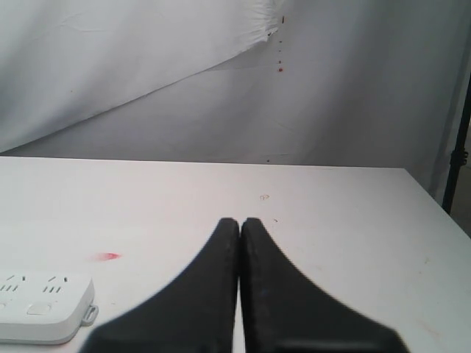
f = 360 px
Prompt: What's the remaining forward stroke to the power strip (inches)? Tell me briefly.
Response: Still 7.1 inches.

Prompt: By how much, and which way, is the power strip off to the side of the gripper (inches)? Tell me briefly.
Response: Roughly 7.2 inches to the left.

